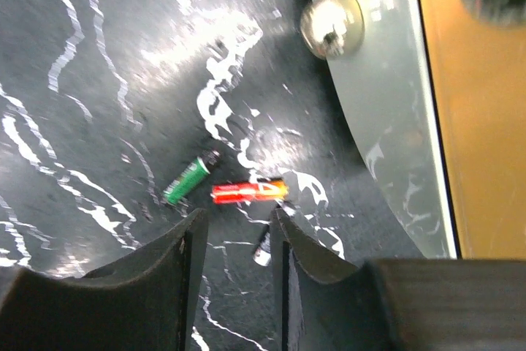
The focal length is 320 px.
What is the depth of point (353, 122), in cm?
15.1
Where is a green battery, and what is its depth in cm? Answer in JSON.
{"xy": [188, 180], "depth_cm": 18.0}
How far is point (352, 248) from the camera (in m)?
0.22
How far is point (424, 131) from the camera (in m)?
0.10
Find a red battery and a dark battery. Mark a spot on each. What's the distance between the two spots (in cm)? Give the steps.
Red battery: pixel (248, 191), depth ≈ 18.4 cm
Dark battery: pixel (262, 251), depth ≈ 20.9 cm
Gap across the image ≈ 4.1 cm
Depth gap = 20.9 - 18.4 = 2.5 cm
Distance = √(gap across the image² + depth gap²) = √(4.1² + 2.5²) = 4.8 cm
